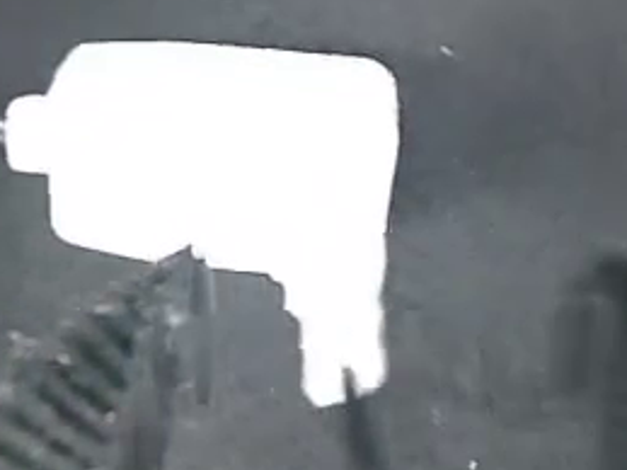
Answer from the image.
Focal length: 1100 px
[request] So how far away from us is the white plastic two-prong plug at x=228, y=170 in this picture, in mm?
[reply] 135 mm or so.
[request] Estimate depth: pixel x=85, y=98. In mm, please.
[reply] The depth is 137 mm.
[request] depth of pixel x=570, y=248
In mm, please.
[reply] Maybe 179 mm.
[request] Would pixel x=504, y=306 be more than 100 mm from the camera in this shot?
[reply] Yes.
